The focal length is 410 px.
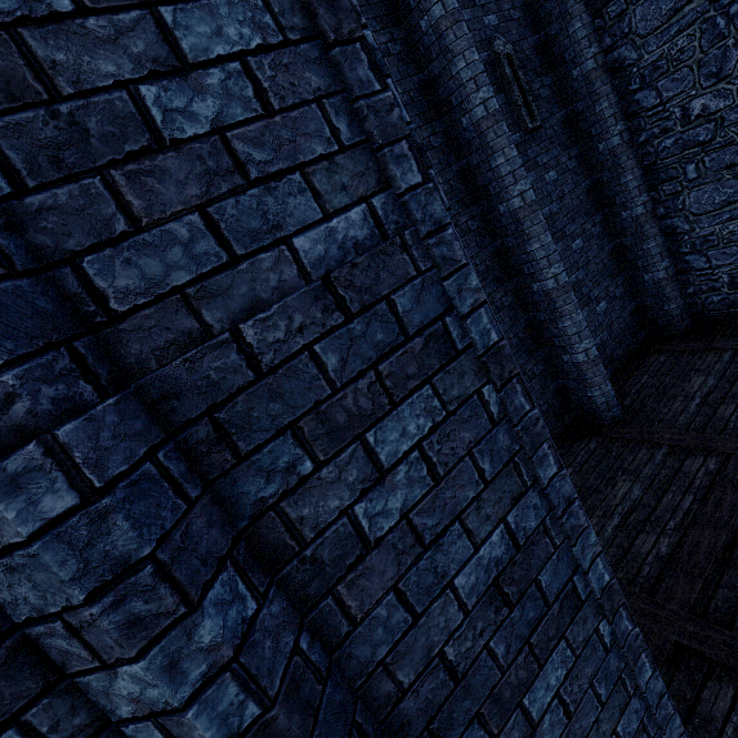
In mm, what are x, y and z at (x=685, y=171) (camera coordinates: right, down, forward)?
(6133, -3820, 7699)

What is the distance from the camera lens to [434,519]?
1673 mm

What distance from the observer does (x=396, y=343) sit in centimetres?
159

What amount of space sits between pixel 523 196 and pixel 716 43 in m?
4.06

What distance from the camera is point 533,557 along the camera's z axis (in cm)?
195

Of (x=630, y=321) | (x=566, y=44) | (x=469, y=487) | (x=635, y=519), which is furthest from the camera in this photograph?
(x=630, y=321)

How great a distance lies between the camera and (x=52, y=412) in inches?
38.1

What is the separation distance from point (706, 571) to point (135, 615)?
237 inches

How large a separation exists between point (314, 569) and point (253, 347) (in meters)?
0.78

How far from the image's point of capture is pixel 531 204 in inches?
260

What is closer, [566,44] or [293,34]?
[293,34]

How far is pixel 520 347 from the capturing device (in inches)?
301

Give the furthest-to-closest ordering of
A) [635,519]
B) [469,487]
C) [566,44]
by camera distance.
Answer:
[566,44] → [635,519] → [469,487]

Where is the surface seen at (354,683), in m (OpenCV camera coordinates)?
(-0.05, 1.11, 1.50)

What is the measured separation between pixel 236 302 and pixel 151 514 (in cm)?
64

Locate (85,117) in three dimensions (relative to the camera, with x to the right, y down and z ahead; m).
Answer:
(-0.77, -0.69, 1.12)

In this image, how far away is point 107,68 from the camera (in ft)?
3.75

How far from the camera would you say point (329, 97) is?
1.46 meters

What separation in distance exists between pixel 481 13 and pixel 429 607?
9.40m

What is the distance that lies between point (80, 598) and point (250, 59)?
160cm

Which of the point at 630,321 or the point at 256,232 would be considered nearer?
the point at 256,232

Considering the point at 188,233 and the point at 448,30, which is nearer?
the point at 188,233

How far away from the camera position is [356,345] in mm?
1504
